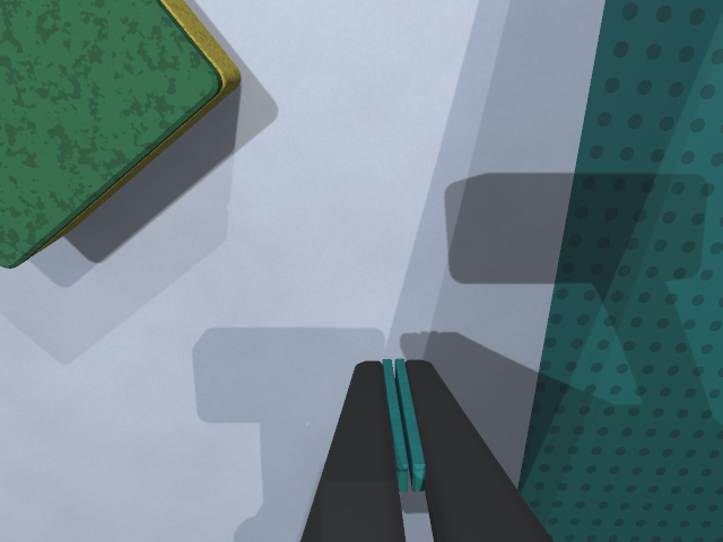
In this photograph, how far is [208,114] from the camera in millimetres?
136

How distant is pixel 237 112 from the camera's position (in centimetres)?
13.6

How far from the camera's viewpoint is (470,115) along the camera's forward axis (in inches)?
5.45

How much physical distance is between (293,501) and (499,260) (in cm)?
11.6

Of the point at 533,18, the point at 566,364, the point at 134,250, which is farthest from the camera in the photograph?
the point at 566,364

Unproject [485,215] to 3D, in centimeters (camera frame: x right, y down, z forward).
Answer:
(3.6, -1.6, 15.0)

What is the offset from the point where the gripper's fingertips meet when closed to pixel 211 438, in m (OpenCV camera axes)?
(-0.059, 0.035, 0.057)

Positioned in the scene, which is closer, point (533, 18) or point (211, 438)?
point (533, 18)

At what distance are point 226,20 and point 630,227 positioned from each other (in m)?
0.126

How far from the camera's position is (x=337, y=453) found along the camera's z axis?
0.287 feet

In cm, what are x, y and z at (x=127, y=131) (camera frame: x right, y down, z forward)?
(-5.0, -3.0, 11.0)

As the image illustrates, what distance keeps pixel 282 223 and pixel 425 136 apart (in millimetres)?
47

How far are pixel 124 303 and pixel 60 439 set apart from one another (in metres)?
0.060

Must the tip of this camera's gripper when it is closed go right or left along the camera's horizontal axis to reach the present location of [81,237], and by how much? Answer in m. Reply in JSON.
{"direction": "left", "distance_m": 0.088}

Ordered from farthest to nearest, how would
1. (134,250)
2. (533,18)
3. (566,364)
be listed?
1. (566,364)
2. (134,250)
3. (533,18)

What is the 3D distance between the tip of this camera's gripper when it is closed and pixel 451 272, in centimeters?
4.6

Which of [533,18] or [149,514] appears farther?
[149,514]

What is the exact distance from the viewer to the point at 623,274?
0.160 metres

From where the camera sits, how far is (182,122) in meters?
0.110

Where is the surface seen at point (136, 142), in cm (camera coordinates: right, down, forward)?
(-4.8, -2.7, 11.1)

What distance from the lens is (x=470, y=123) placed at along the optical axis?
0.457 ft

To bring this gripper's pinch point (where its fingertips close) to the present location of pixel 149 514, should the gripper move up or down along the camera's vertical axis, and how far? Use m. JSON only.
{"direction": "down", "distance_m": 0.067}

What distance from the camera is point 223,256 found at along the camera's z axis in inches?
6.00

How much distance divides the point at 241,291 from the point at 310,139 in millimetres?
51

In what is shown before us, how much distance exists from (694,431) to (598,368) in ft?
0.159

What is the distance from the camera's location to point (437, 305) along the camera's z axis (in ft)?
0.527
